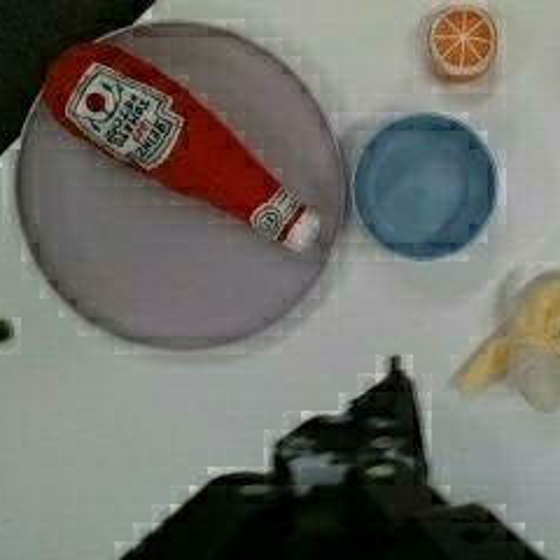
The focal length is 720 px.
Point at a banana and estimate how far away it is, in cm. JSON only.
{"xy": [540, 341], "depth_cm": 55.1}
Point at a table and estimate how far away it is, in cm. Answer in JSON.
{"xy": [162, 444], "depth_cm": 56.4}
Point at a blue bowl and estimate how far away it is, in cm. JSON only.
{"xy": [425, 183], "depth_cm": 55.1}
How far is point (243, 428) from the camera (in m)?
0.562
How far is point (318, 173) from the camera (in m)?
0.555
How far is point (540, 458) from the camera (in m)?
0.547
